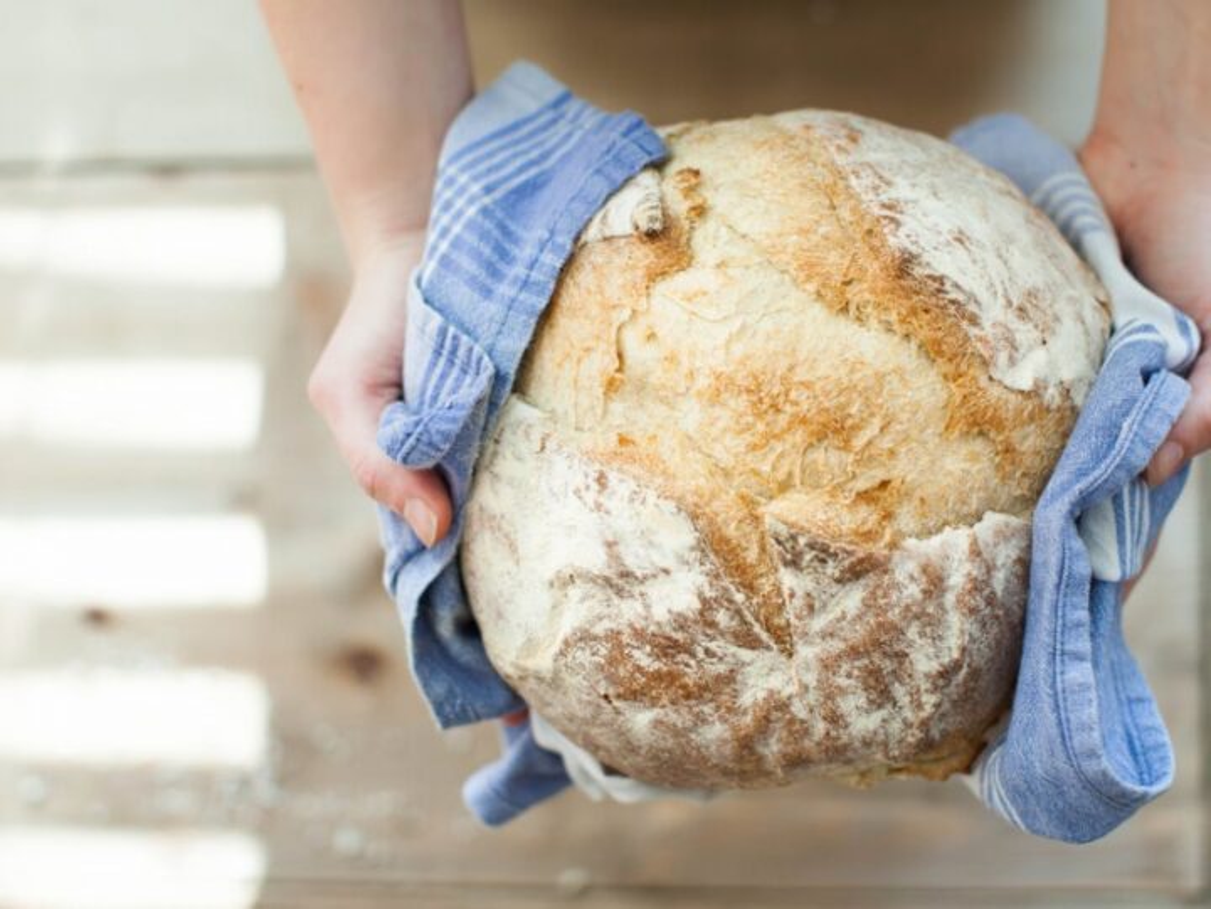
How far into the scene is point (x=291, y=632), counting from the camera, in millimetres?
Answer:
Approximately 1021 millimetres
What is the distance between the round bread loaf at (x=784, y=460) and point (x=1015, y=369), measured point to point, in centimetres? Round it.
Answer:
Approximately 9 centimetres
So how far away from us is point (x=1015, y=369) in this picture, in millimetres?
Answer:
Approximately 693 millimetres
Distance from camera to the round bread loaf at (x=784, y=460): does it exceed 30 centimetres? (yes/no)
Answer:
Yes
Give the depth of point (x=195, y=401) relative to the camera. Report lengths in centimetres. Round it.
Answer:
Approximately 102 centimetres
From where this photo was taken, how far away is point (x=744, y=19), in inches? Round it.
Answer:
Approximately 38 inches
